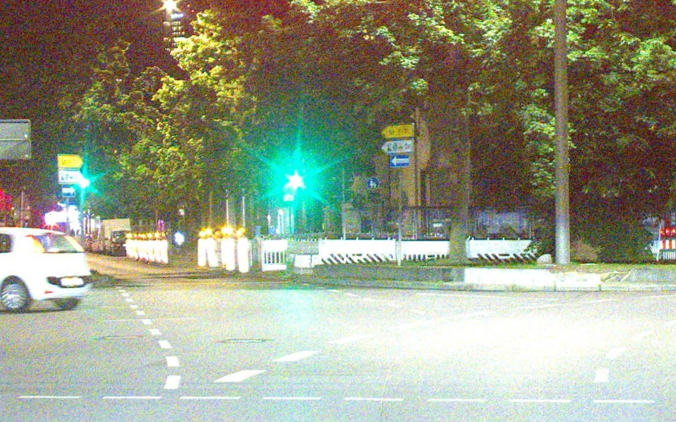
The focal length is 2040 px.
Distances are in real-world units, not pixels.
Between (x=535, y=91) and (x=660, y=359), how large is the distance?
25.1m

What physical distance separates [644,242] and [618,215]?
126 centimetres

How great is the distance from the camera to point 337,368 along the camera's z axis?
21037 mm

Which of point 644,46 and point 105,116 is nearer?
point 644,46

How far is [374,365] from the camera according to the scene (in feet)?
69.9

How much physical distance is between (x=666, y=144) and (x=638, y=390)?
1363 inches

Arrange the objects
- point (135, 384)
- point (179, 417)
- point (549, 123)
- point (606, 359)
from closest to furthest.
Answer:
point (179, 417), point (135, 384), point (606, 359), point (549, 123)

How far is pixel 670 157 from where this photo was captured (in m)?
51.8

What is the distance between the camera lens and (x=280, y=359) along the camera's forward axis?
22.3m

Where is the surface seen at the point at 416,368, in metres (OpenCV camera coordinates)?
(0.80, 1.61, 20.84)

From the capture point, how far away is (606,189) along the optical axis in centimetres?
4976

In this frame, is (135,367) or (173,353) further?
(173,353)

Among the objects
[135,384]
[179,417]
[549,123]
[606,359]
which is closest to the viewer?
[179,417]

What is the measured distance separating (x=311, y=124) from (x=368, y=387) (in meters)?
44.9

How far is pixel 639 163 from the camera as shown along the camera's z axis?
5123 centimetres

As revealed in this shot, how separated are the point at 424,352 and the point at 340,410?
6.75 m

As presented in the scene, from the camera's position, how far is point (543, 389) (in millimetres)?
18428

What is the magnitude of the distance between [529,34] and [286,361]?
24626 millimetres

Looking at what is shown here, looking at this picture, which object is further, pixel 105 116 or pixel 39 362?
pixel 105 116

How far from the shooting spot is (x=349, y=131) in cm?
6285

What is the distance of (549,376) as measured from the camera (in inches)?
769

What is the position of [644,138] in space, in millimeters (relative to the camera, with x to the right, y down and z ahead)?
(7616, -1800, 50510)

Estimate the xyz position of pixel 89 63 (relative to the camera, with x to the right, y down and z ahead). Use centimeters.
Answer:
(-806, -475, 6631)
